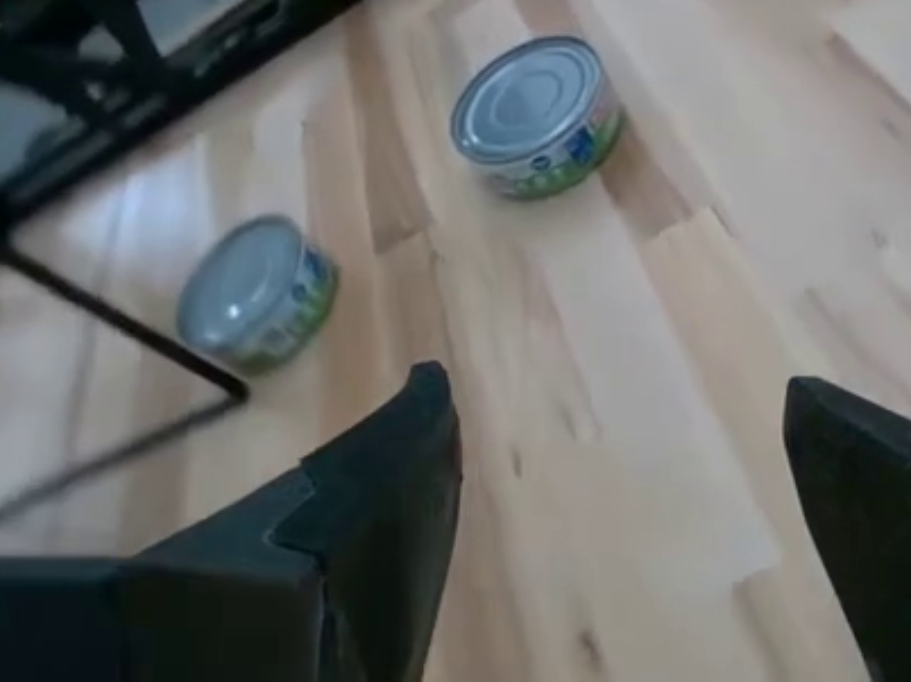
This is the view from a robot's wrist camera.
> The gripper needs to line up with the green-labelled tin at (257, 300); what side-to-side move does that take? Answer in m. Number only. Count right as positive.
-0.170
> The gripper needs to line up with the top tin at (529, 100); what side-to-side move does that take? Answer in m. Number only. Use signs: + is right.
-0.027
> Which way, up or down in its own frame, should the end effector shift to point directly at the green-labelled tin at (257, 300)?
down
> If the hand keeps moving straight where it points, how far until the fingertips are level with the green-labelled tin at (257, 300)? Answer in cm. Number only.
26.0
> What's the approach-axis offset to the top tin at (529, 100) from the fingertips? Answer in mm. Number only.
285
